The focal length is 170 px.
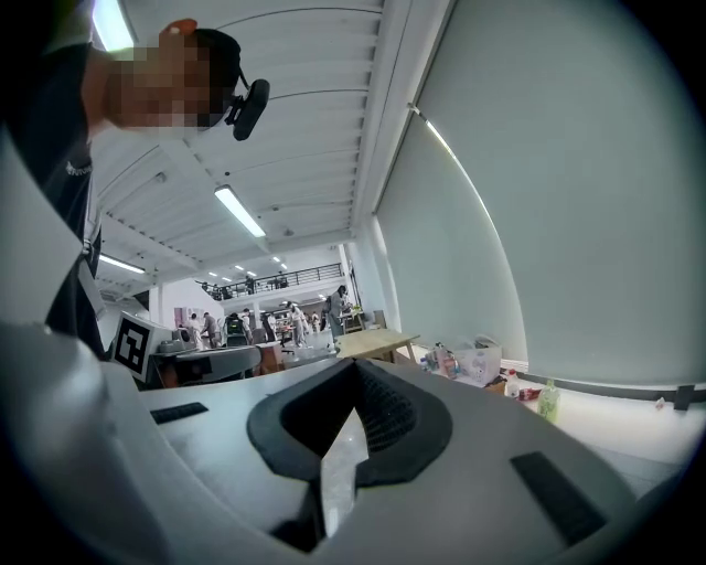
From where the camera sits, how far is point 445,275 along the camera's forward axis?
1.295 m

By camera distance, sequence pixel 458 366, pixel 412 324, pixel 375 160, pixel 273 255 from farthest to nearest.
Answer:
1. pixel 273 255
2. pixel 412 324
3. pixel 375 160
4. pixel 458 366

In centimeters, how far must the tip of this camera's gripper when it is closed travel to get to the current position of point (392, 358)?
287.8

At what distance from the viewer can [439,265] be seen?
1.350 meters

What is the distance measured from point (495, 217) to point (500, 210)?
5.2 cm

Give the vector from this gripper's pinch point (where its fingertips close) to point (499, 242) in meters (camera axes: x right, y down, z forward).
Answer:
(0.820, -0.241, 0.640)

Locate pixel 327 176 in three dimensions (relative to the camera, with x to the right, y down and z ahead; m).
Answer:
(-0.349, -1.365, 2.074)

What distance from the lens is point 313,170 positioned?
75.51 inches

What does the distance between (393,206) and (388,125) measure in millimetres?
931

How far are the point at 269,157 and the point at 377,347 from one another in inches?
90.03

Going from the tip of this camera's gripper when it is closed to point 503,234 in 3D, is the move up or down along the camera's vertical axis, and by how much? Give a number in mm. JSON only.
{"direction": "up", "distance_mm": 277}

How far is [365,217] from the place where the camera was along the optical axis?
8.845 ft

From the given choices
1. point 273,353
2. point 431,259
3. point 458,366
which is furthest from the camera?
point 273,353

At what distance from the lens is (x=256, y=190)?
76.78 inches

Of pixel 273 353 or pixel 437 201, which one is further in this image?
pixel 273 353

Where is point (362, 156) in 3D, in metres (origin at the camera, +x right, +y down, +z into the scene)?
(0.116, -1.438, 1.757)

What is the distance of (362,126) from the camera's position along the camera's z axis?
1.442m

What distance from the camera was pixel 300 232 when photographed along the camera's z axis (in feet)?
11.081

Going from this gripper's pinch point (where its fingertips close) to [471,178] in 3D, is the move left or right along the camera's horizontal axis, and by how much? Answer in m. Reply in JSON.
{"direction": "right", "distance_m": 0.729}

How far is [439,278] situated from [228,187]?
2.303m

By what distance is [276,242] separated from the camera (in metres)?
3.500

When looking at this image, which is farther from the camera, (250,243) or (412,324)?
(250,243)

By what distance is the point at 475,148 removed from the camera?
27.14 inches

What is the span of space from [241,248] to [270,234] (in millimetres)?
953

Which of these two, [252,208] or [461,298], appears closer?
[461,298]

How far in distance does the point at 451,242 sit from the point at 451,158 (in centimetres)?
59.8

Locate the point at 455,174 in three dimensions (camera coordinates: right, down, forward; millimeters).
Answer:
(687, -679, 922)
